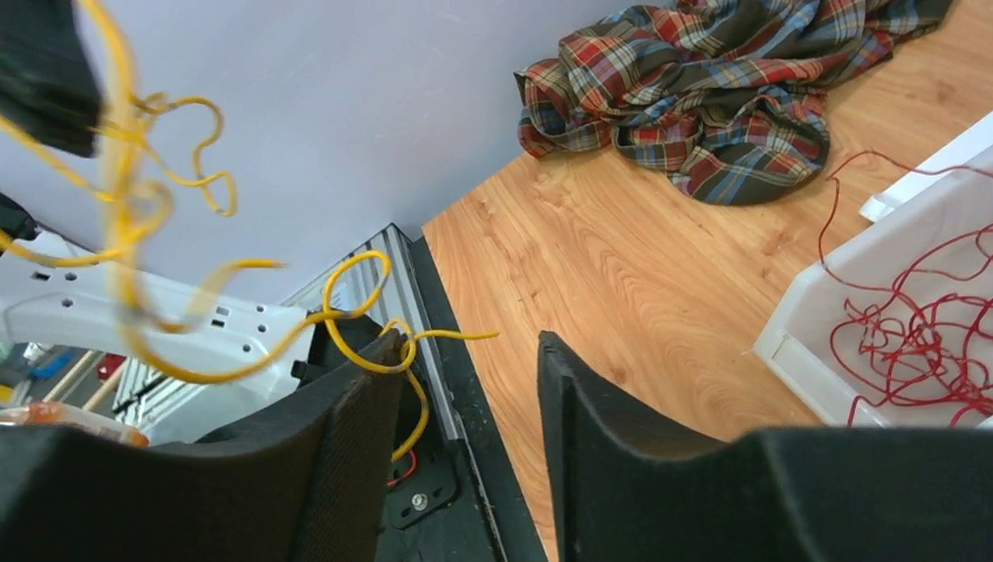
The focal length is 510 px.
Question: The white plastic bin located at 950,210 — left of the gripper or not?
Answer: no

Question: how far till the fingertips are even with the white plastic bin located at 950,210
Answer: 14.1 centimeters

